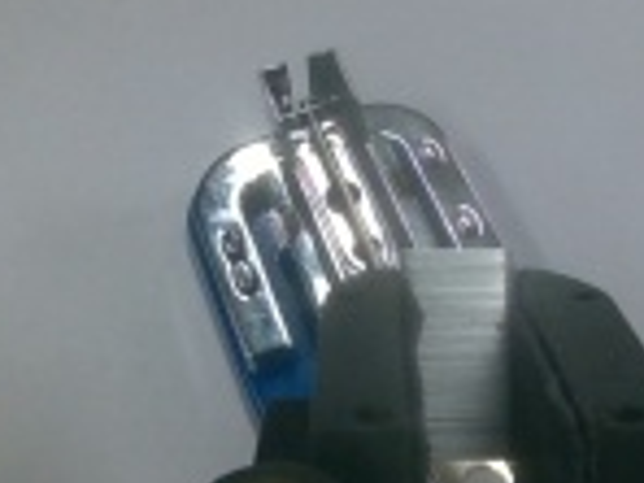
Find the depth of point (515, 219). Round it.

Its depth is about 20cm.

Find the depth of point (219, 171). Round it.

Its depth is about 19cm.

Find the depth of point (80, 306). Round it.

Its depth is about 20cm.

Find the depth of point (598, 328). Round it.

Its depth is about 9cm.

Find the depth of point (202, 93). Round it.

Its depth is about 22cm.

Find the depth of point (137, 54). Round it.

Its depth is about 23cm.

